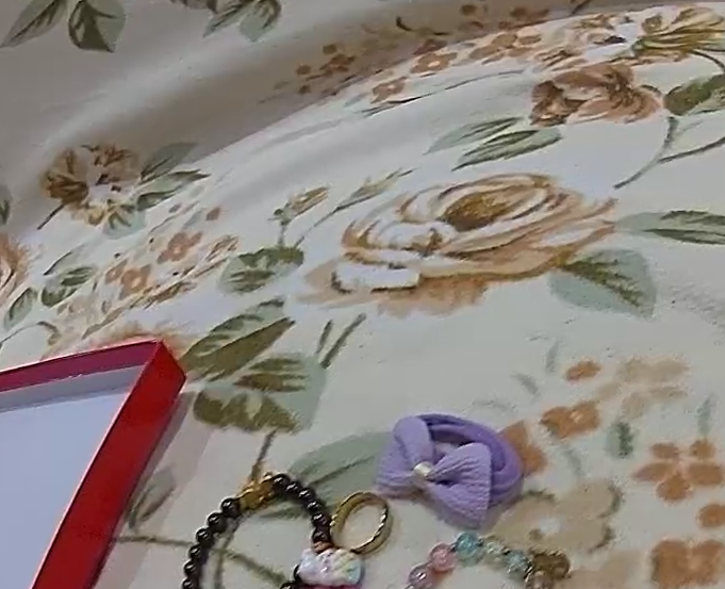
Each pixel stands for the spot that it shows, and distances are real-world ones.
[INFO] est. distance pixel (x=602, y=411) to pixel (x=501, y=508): 4.9 centimeters.
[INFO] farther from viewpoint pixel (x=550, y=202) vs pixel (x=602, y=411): Pixel (x=550, y=202).
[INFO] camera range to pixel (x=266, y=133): 54.5 centimeters.
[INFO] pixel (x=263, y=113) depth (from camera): 55.4 centimeters.
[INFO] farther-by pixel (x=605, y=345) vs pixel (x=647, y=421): 3.4 centimeters.
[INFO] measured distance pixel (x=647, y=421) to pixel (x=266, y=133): 42.8 centimeters.
